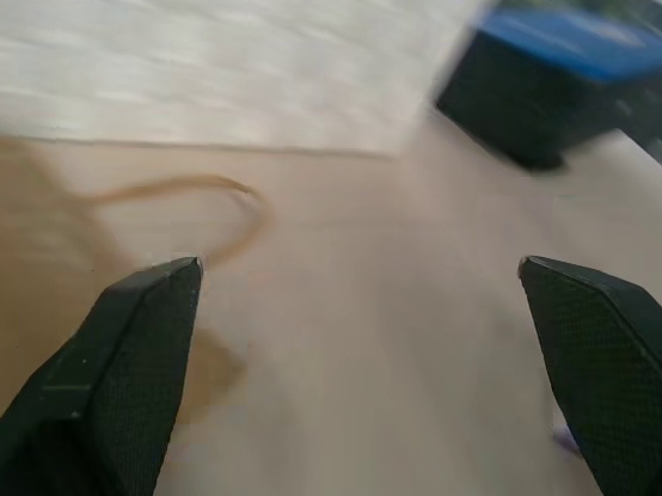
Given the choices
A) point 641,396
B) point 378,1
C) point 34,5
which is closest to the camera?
point 641,396

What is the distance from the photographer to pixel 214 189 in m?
0.300

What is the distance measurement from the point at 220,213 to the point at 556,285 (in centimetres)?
22.8

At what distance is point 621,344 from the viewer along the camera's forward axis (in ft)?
0.223

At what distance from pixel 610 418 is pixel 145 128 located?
29.0 cm

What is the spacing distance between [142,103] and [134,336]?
249 millimetres

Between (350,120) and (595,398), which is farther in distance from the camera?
(350,120)

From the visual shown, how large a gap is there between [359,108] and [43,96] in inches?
8.44

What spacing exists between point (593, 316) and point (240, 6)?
255 mm

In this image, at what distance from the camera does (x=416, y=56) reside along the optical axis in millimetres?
354

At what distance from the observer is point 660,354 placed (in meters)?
0.062

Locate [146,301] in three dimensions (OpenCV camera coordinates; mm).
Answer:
(-28, 8, 72)

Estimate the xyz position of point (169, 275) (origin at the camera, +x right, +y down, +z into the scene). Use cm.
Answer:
(-2.9, 0.5, 8.3)

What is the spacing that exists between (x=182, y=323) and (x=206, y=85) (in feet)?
0.778

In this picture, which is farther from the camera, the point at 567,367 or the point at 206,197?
the point at 206,197

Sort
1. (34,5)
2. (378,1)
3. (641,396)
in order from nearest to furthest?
(641,396) < (34,5) < (378,1)

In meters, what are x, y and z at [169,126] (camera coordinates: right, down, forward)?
(-0.103, -0.078, 0.299)

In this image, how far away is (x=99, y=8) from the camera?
231 millimetres

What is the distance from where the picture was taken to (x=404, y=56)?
34.9 centimetres

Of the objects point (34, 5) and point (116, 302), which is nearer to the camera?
point (116, 302)

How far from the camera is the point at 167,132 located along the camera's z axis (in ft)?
0.988

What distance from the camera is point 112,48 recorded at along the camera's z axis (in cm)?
24.8

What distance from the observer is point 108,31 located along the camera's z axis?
0.790ft
